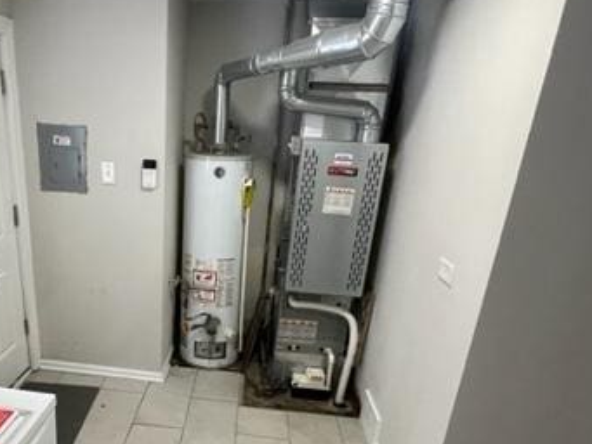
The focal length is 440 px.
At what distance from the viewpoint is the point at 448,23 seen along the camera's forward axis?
2.13 meters

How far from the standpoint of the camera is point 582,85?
1.45 m

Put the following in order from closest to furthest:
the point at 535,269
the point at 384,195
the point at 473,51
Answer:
the point at 535,269 → the point at 473,51 → the point at 384,195

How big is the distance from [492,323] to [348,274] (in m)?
1.03

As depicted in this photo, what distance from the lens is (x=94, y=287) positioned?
246 centimetres

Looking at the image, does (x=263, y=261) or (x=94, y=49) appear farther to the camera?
(x=263, y=261)

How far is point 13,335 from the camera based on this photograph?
2259 millimetres

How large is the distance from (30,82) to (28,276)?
42.7 inches

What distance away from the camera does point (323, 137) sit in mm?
2609

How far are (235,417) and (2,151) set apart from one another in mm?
1928

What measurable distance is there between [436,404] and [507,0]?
54.2 inches

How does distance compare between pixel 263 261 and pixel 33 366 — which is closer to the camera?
pixel 33 366

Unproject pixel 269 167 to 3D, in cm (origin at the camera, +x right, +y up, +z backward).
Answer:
(-22, 36, -319)

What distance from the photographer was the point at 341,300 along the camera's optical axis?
268 cm

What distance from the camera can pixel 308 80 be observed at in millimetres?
2611

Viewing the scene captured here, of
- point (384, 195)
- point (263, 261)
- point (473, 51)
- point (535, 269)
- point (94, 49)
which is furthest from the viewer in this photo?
point (263, 261)

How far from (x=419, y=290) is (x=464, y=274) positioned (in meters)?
0.38

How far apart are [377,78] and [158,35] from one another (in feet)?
3.71

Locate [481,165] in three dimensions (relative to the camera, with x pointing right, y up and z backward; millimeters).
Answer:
(583, 168, -1701)

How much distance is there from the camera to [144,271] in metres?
2.47

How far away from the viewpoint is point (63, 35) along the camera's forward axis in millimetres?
2211

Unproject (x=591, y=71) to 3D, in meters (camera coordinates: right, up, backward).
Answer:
(0.74, 0.37, -1.44)

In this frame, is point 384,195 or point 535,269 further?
point 384,195
